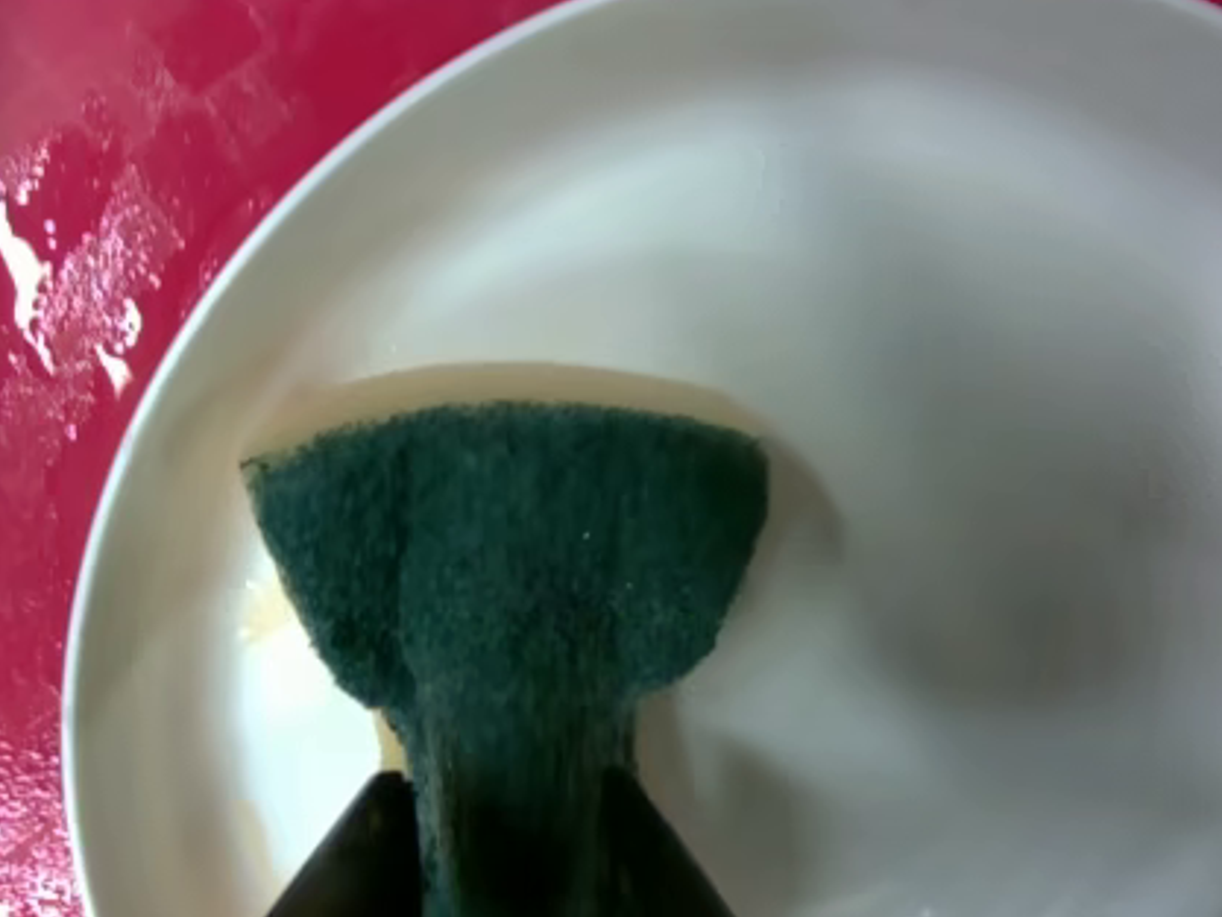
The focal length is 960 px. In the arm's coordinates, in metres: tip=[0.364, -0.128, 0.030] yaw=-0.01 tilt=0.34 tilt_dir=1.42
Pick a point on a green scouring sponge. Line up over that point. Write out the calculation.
Green scouring sponge: pixel (511, 511)
Going straight down, the gripper lands at: (499, 822)
Offset right in the picture ≈ 0.002 m
Offset up in the picture ≈ 0.031 m
Picture right, in the arm's axes = (cos(yaw), sin(yaw)) = (cos(-0.01), sin(-0.01)) = (1.000, -0.010)
Picture up, in the arm's axes = (-sin(yaw), cos(yaw)) = (0.010, 1.000)
Move = offset right × picture right + offset up × picture up = 0.002 × (1.000, -0.010) + 0.031 × (0.010, 1.000) = (0.002, 0.031) m
New position = tip + move = (0.364, -0.128) + (0.002, 0.031) = (0.366, -0.097) m
Distance to move = √(0.002² + 0.031²) = 0.031 m
Lined up to begin with (within 0.02 m)? 0.031 ≥ 0.02, so no
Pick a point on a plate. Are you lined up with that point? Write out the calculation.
Plate: pixel (953, 200)
Going straight down, the gripper lands at: (499, 822)
Offset right in the picture ≈ 0.057 m
Offset up in the picture ≈ 0.067 m
Picture right, in the arm's axes = (cos(yaw), sin(yaw)) = (cos(-0.01), sin(-0.01)) = (1.000, -0.010)
Picture up, in the arm's axes = (-sin(yaw), cos(yaw)) = (0.010, 1.000)
Move = offset right × picture right + offset up × picture up = 0.057 × (1.000, -0.010) + 0.067 × (0.010, 1.000) = (0.058, 0.066) m
New position = tip + move = (0.364, -0.128) + (0.058, 0.066) = (0.422, -0.062) m
Distance to move = √(0.058² + 0.066²) = 0.088 m
Lined up (within 0.02 m)? 0.088 ≥ 0.02, so no
